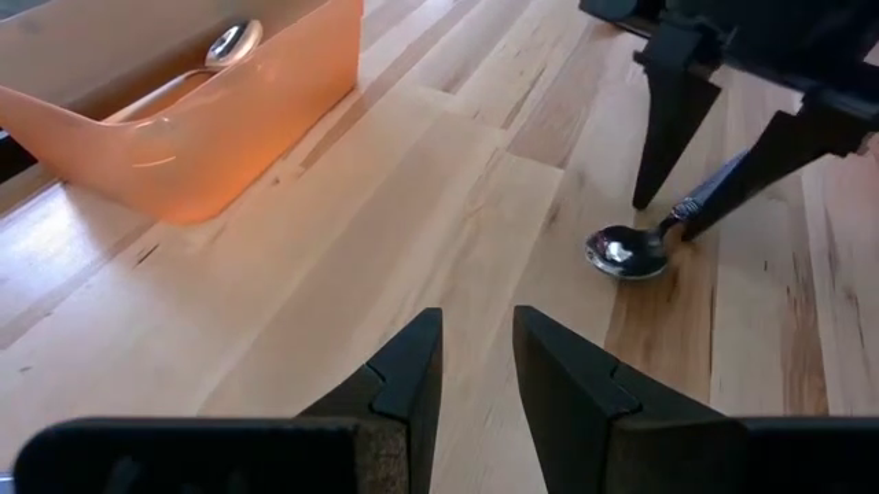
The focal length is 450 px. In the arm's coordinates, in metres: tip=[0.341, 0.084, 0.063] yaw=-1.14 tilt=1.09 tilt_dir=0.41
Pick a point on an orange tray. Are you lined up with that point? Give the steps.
Orange tray: pixel (175, 159)
Where the gripper would land if it went straight down: (462, 438)
Offset right in the image ≈ -0.128 m
Offset up in the image ≈ 0.101 m
Image right, in the arm's axes = (cos(yaw), sin(yaw)) = (cos(-1.14), sin(-1.14)) = (0.418, -0.909)
Image up, in the arm's axes = (-sin(yaw), cos(yaw)) = (0.909, 0.418)
Move = offset right × image right + offset up × image up = -0.128 × (0.418, -0.909) + 0.101 × (0.909, 0.418) = (0.038, 0.159) m
New position = tip + move = (0.341, 0.084) + (0.038, 0.159) = (0.379, 0.243) m
Length of the move = √(0.038² + 0.159²) = 0.163 m
Lined up (within 0.02 m)? 0.163 ≥ 0.02, so no
